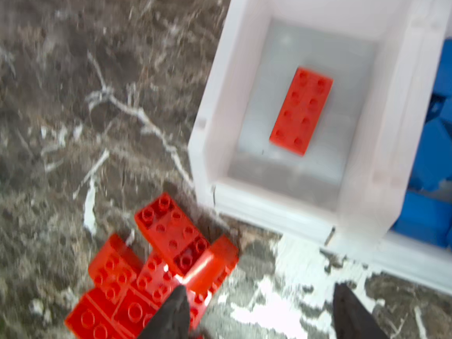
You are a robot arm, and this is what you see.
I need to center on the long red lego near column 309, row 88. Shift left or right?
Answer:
right
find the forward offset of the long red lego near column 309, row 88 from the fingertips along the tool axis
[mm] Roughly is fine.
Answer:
about 153 mm
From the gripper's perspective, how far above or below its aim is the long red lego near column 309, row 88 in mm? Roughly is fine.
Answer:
up 32 mm
